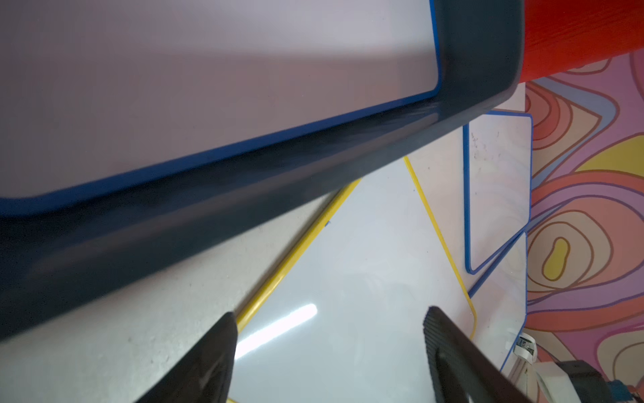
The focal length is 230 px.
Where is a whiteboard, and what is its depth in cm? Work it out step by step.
Pixel: (497, 136)
Edge pixels: (497, 111), (497, 253)
Size in the image = 253 - 111 = 142 px
Physical size: about 21.0 cm
Depth = focal length * physical size / size in the image = 230 * 21.0 / 142 = 34.0 cm
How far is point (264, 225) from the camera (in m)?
0.14
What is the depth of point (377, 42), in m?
0.17
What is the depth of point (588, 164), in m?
0.41
